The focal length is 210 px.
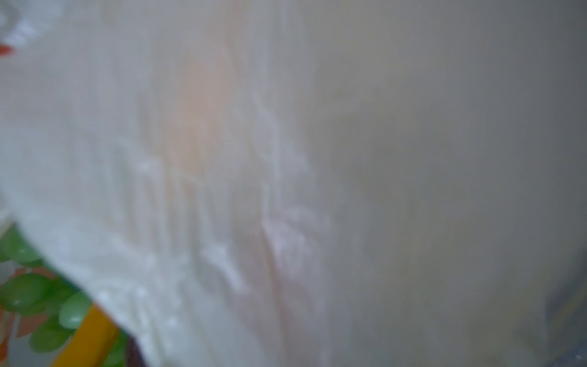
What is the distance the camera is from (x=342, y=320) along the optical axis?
7.9 centimetres

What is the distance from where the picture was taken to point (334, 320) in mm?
115

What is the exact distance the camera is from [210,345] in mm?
73

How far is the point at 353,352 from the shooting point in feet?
0.227

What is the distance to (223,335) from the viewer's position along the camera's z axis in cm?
11.6

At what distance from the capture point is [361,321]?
0.367 ft

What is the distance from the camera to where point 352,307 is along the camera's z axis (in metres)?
0.113
